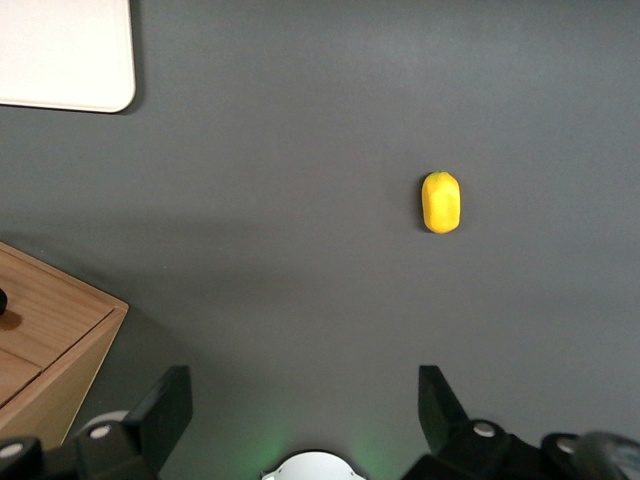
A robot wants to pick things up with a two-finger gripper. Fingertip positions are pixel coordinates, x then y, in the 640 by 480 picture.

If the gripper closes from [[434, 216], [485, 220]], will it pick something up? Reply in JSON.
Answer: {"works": false, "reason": "finger_hits_object"}

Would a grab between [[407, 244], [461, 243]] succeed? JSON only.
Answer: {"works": false, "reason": "misses"}

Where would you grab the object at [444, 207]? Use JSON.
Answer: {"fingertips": [[411, 198], [462, 202]]}

